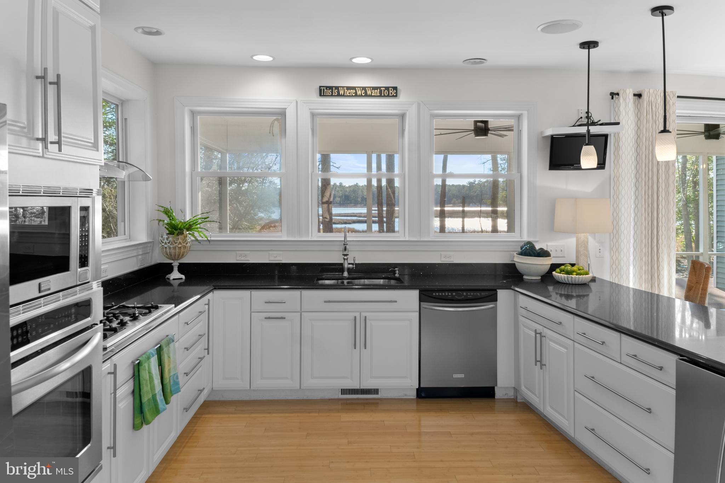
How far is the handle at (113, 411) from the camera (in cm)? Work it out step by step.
Edges: (113, 363), (112, 456)
Physical span ≈ 39.3 cm
Span in the image = √((113 − 112)² + (456 − 363)²) = 93 px
Focal length ≈ 500 px
Distance from the camera = focal length × physical span ÷ span in the image = 500 × 39.3 ÷ 93 = 211.3 cm
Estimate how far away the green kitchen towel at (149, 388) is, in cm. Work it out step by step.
Edges: (150, 349), (149, 423)
Physical span ≈ 36.3 cm
Span in the image = √((150 − 149)² + (423 − 349)²) = 74 px
Distance from the camera = focal length × physical span ÷ span in the image = 500 × 36.3 ÷ 74 = 245.3 cm
